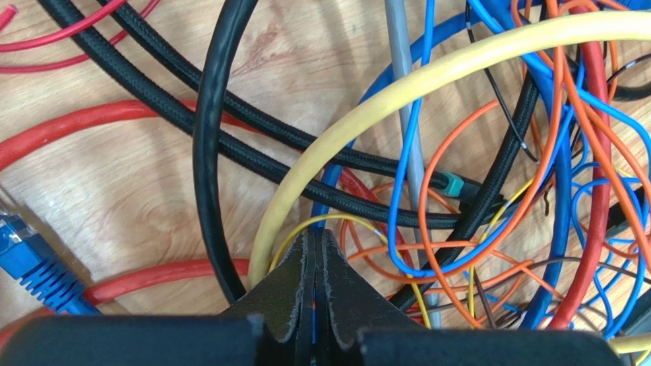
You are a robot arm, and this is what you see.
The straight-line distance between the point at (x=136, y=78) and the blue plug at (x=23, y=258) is 2 in.
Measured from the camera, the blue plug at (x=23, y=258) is 4 in away.
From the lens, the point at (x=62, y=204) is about 5 in away.
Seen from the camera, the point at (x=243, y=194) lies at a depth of 6 in.
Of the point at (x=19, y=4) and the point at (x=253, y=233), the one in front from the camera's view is the point at (x=19, y=4).
